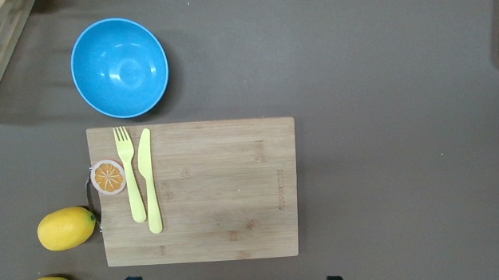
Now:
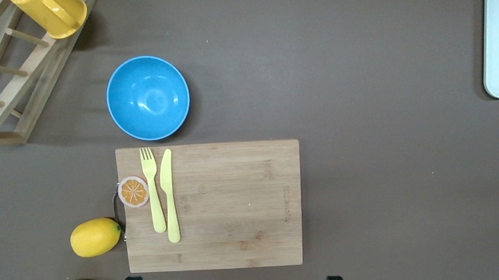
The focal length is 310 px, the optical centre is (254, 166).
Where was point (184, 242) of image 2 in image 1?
[167, 232]
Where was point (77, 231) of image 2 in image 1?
[44, 222]
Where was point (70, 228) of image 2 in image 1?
[37, 219]
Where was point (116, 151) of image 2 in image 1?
[88, 131]
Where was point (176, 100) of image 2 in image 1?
[153, 71]
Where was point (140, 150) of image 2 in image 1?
[114, 130]
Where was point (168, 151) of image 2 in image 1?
[146, 130]
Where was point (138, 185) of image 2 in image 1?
[113, 169]
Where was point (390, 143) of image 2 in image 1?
[396, 121]
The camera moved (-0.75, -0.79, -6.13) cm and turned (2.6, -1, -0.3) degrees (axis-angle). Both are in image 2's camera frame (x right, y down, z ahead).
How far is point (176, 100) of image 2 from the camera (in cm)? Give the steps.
Same point in image 1: (153, 71)
Lens distortion: small
With the camera's turn undone = (153, 71) rotated by (-2.6, 1, 0.3) degrees = (161, 86)
Parallax in x = 161 − 176 = -15 px
Pixels from centre = 161 − 254 = -93 px
Depth = (focal length × move right − pixels from centre × move ahead) ÷ parallax = (310 × (-0.75) − (-93) × (-6.13)) ÷ (-15) = (-232.5 − 570.09) ÷ (-15) = -802.59 ÷ (-15) = 53.5 cm
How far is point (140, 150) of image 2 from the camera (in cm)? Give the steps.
Same point in image 1: (114, 130)
Lens distortion: small
With the camera's turn undone = (114, 130) rotated by (-2.6, 1, 0.3) degrees = (121, 144)
Parallax in x = 121 − 140 = -19 px
Pixels from centre = 121 − 254 = -133 px
Depth = (focal length × move right − pixels from centre × move ahead) ÷ parallax = (310 × (-0.75) − (-133) × (-6.13)) ÷ (-19) = (-232.5 − 815.29) ÷ (-19) = -1047.79 ÷ (-19) = 55.1 cm
